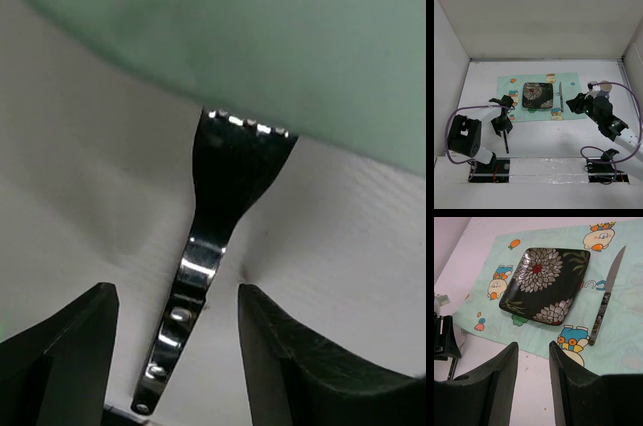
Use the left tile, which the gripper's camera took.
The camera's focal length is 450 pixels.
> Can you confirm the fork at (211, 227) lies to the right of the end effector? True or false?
true
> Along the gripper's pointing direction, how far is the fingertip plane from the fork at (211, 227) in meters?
0.007 m more.
